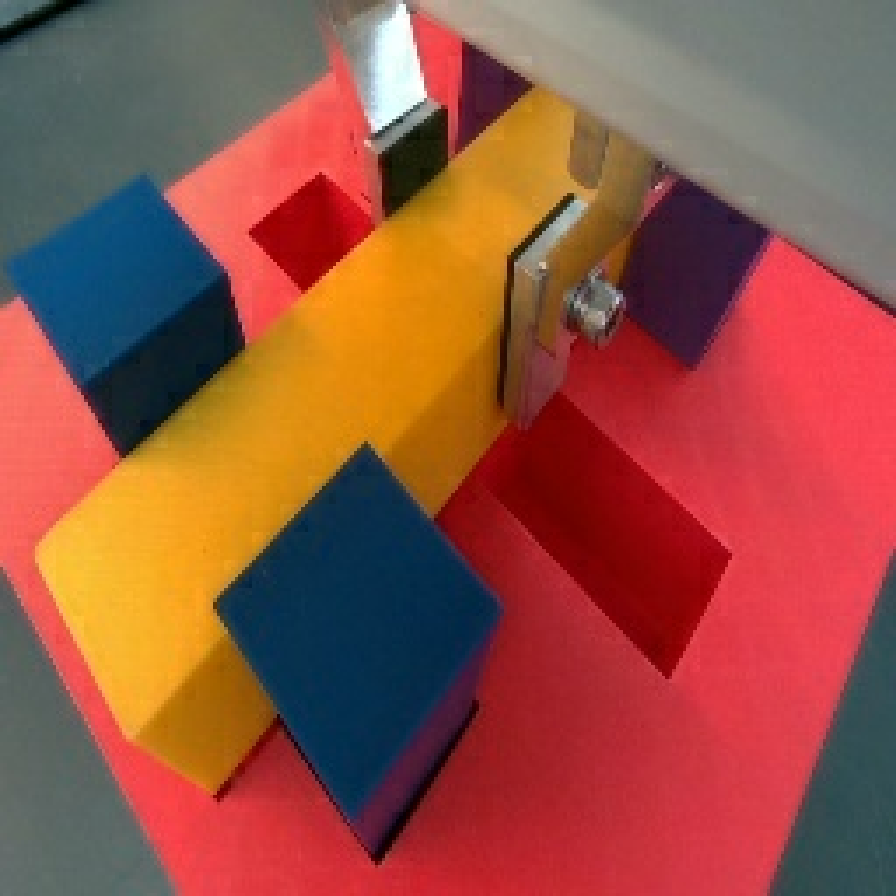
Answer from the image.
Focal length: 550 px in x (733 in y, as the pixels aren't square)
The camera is 19 cm above the work surface.
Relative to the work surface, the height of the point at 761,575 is 5 cm.
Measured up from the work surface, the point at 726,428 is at 5 cm.
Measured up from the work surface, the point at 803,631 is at 5 cm.
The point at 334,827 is 5 cm above the work surface.
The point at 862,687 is 0 cm above the work surface.
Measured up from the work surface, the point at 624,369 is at 5 cm.
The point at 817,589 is 5 cm above the work surface.
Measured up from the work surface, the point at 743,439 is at 5 cm.
